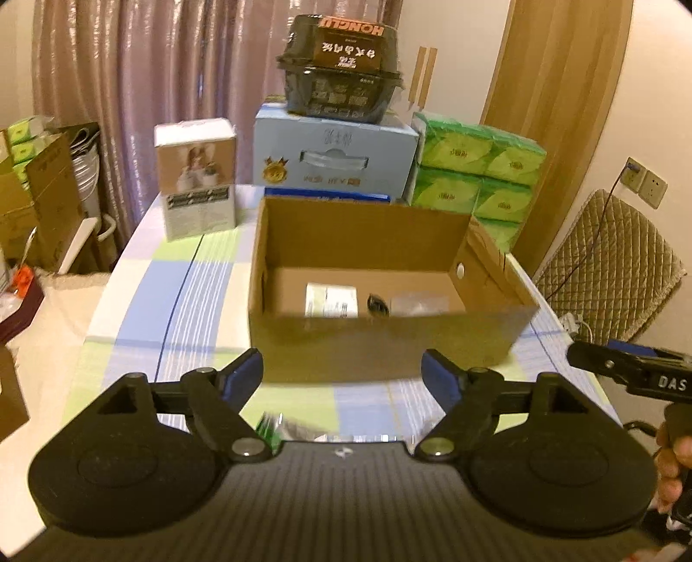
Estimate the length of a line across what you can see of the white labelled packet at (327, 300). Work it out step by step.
Physical size ≈ 7.5 cm
Opposite edges: (305, 300), (357, 301)
Size in pixels = √((357 − 305)² + (301 − 300)²) = 52 px
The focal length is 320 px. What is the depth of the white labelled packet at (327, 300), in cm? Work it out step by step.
Depth = focal length × physical size ÷ size in pixels = 320 × 7.5 ÷ 52 = 46.2 cm
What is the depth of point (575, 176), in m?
0.877
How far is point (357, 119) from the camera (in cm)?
50.9
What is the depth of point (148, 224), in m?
0.568
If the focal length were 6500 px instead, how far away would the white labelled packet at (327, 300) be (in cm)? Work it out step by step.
Depth = focal length × physical size ÷ size in pixels = 6500 × 7.5 ÷ 52 = 937.5 cm
